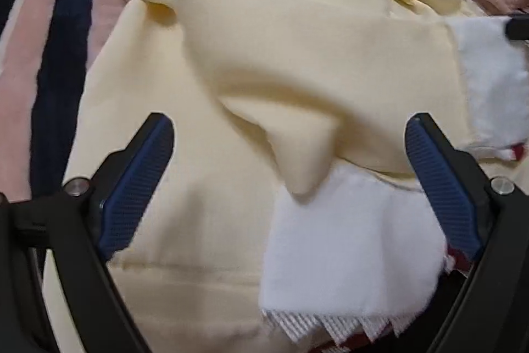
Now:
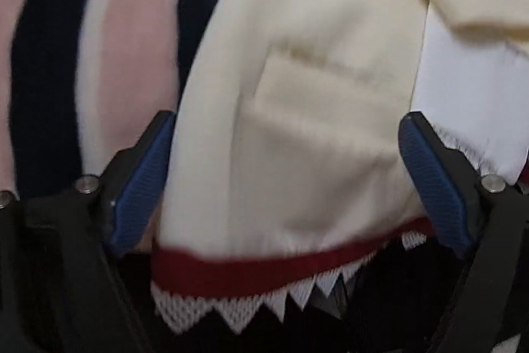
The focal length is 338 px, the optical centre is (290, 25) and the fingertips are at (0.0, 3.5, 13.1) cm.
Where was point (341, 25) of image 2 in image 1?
[182, 214]
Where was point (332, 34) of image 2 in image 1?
[168, 229]
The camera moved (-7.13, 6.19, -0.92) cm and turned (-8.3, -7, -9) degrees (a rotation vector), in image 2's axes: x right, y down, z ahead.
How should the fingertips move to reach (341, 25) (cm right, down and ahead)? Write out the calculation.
Match in image 1: (182, 214)
Lens distortion: too large to triangulate
Depth ≈ 15.3 cm
Right of the camera = (x - centre x) * depth / focal length = (341 - 290) * 15.3 / 338 = 2.3 cm
Down from the camera = (y - centre y) * depth / focal length = (25 - 25) * 15.3 / 338 = 0.0 cm
Offset = (right, down, depth) - fingertips = (2.3, 0.0, 15.3) - (0.0, 3.5, 13.1) = (2.3, -3.5, 2.2) cm
Between the fingers? no
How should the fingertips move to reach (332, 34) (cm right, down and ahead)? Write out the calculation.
Match in image 1: (168, 229)
Lens distortion: too large to triangulate
Depth ≈ 14.8 cm
Right of the camera = (x - centre x) * depth / focal length = (332 - 290) * 14.8 / 338 = 1.8 cm
Down from the camera = (y - centre y) * depth / focal length = (34 - 25) * 14.8 / 338 = 0.4 cm
Offset = (right, down, depth) - fingertips = (1.8, 0.4, 14.8) - (0.0, 3.5, 13.1) = (1.8, -3.1, 1.7) cm
Between the fingers? no
